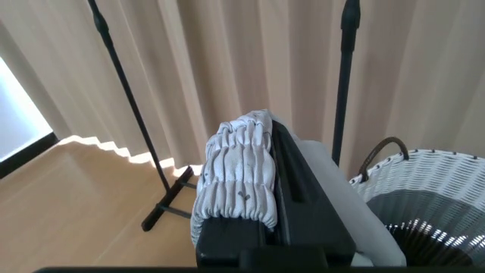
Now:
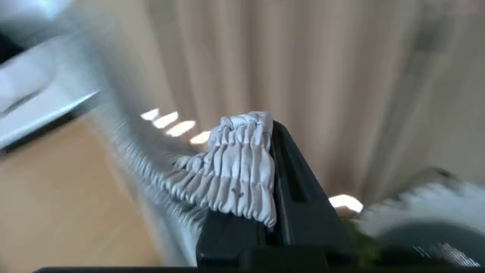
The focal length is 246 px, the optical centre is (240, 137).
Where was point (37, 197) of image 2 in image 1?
out of view
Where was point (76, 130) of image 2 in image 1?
[25, 174]
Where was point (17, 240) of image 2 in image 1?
out of view
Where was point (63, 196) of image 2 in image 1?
[12, 250]
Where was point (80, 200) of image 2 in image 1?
[35, 250]
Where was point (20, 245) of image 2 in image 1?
out of view
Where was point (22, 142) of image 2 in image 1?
out of view
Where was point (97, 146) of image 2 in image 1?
[52, 188]
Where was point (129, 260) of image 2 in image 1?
out of view
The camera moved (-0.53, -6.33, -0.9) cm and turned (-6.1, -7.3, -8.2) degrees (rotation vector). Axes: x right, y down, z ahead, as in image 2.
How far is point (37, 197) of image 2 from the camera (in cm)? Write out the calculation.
Match in image 1: out of view, so can't triangulate
Estimated depth ~ 123.3 cm
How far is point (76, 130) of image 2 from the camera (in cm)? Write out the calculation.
Match in image 1: (25, 174)
Lens distortion: small
With the camera's turn undone = (25, 174) rotated by (6.1, 7.3, 8.2) degrees = (75, 120)
Parallax in y = 120 - 130 = -10 px
Pixels from centre = 120 - 137 = -17 px
Depth = (focal length * move down - pixels from centre * move ahead) / parallax = (246 * (-6.33) - (-17) * (-0.9)) / (-10) = (-1557.18 - 15.3) / (-10) = -1572.48 / (-10) = 157.2 cm
